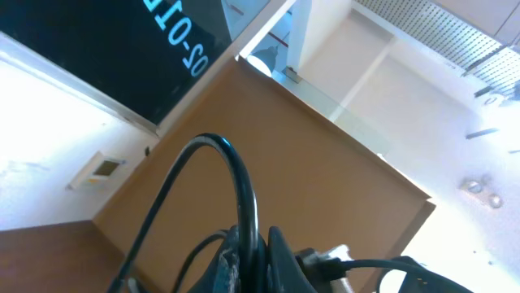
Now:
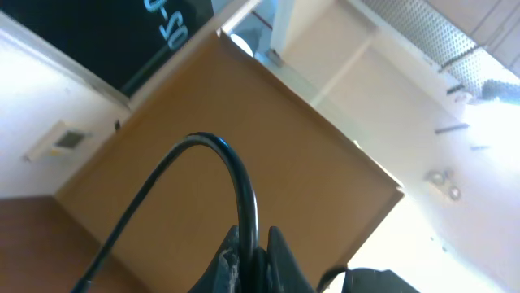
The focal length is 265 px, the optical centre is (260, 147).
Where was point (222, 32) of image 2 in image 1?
[239, 56]
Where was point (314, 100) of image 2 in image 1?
[334, 113]
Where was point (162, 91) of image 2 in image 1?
[187, 117]
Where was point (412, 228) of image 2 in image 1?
[450, 240]
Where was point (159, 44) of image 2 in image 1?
[183, 74]
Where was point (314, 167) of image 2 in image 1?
[338, 182]
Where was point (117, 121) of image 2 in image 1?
[147, 148]
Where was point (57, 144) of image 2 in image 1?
[95, 173]
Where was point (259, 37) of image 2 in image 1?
[275, 55]
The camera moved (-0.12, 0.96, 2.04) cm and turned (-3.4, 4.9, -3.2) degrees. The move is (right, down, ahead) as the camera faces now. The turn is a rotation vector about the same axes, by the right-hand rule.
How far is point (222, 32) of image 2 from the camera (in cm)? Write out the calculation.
In image 1: (239, 56)
Lens distortion: small
Corrected for the turn = (239, 56) rotated by (3.4, -4.9, 3.2) degrees = (221, 35)
Disparity in y = 35 - 32 = 3 px, too small to triangulate
Depth: about 96.5 cm
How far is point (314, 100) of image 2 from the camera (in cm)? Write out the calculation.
In image 1: (334, 113)
Lens distortion: small
Corrected for the turn = (334, 113) rotated by (3.4, -4.9, 3.2) degrees = (313, 101)
Disparity in x = 313 - 314 = -1 px, too small to triangulate
Depth: about 227.4 cm
